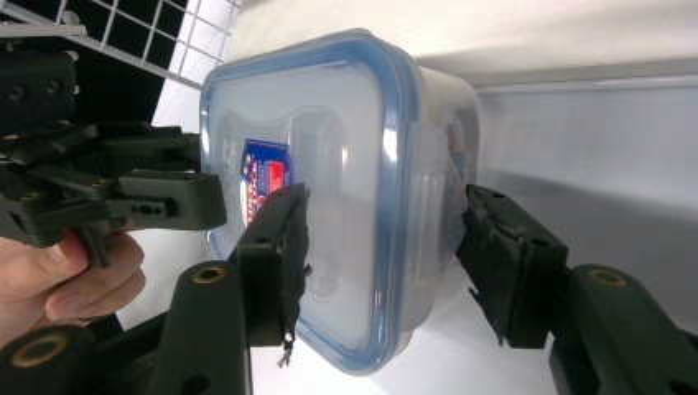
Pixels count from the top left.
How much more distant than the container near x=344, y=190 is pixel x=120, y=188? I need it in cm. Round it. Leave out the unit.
6
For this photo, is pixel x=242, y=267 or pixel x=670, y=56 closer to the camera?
pixel x=242, y=267
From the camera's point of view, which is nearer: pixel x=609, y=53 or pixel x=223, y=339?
pixel x=223, y=339
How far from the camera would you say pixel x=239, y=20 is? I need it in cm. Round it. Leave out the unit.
30
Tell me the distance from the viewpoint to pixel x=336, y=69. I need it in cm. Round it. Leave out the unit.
8
